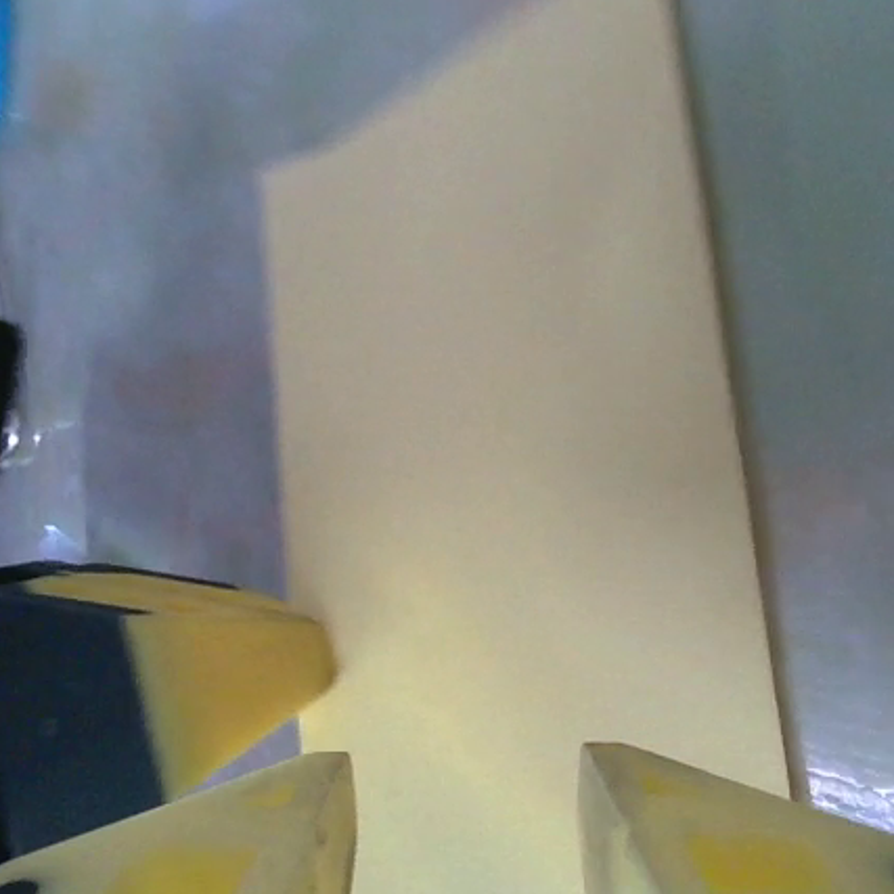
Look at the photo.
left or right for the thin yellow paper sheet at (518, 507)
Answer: Right
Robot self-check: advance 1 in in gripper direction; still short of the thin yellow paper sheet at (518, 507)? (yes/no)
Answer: Yes
